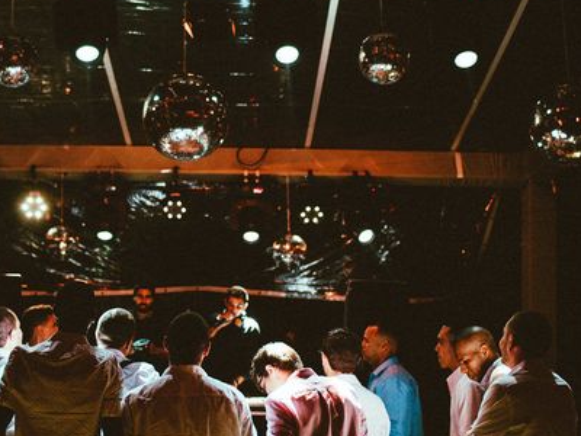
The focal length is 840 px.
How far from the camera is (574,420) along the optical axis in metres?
3.82

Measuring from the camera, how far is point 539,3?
240 inches

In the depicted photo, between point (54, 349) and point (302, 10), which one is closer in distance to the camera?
point (54, 349)

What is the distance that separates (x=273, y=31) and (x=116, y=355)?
5.96 ft

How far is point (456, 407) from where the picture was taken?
17.8ft

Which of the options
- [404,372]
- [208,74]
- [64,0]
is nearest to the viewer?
[64,0]

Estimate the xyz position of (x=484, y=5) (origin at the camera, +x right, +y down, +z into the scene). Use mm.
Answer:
(993, -1094, 4407)

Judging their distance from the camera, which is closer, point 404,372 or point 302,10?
point 302,10

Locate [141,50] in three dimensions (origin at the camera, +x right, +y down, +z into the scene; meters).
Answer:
(-1.14, -1.28, 6.36)

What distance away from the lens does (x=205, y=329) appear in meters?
3.42

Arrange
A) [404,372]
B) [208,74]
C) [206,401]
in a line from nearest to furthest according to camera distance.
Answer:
[206,401] → [404,372] → [208,74]

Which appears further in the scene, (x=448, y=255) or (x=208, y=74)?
(x=448, y=255)

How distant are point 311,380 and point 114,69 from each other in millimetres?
3609

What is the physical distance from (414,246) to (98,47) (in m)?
4.85

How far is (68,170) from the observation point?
7.40 m

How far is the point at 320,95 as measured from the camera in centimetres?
696

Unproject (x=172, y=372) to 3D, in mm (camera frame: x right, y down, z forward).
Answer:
(-479, 626, 3385)

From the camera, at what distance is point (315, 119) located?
7.28m

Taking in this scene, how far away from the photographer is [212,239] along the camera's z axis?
858 centimetres

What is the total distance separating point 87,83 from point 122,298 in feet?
8.76

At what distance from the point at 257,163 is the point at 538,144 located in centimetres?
360

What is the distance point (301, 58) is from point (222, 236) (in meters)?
2.57

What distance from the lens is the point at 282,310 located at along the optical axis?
8.71m
